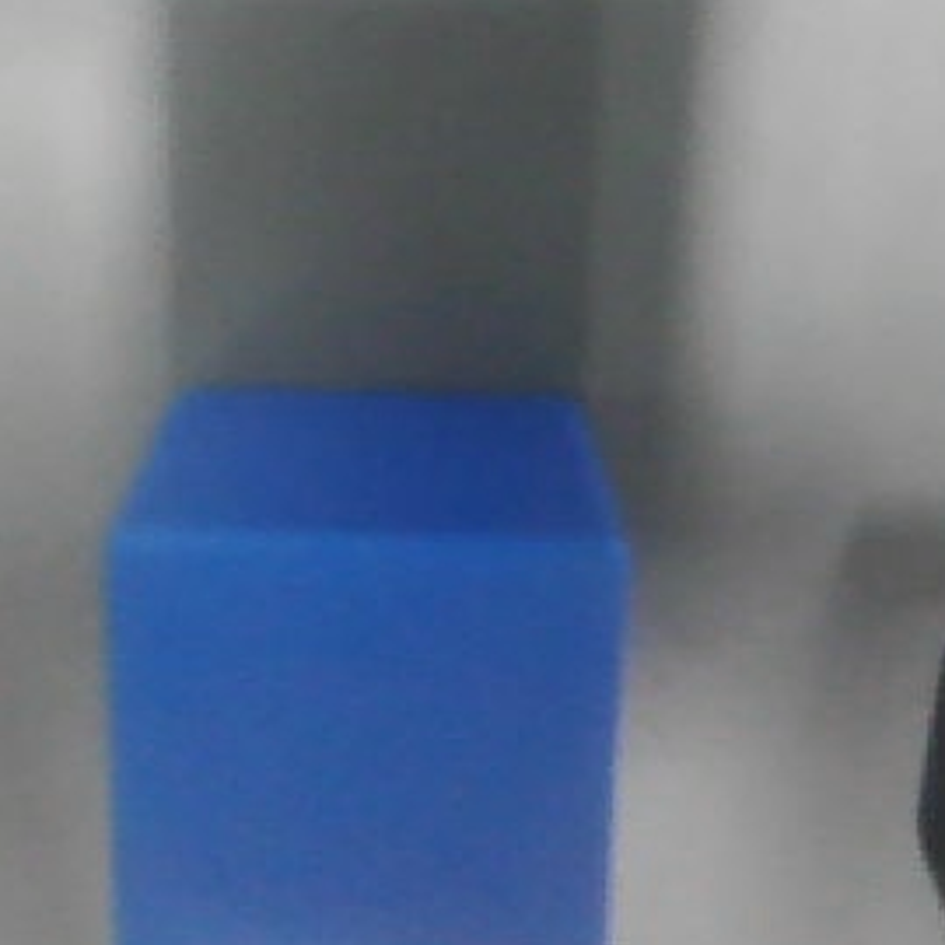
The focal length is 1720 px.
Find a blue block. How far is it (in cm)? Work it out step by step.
Pixel: (365, 586)
Edge pixels: (113, 691), (617, 703)
Apparent size = √((617 - 113)² + (703 - 691)²) = 504 px
Actual size ≈ 3.5 cm
Distance from the camera = focal length × actual size / apparent size = 1720 × 3.5 / 504 = 11.9 cm
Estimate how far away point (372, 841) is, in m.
0.12
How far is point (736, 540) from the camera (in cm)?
14.3
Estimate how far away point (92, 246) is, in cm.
14.0
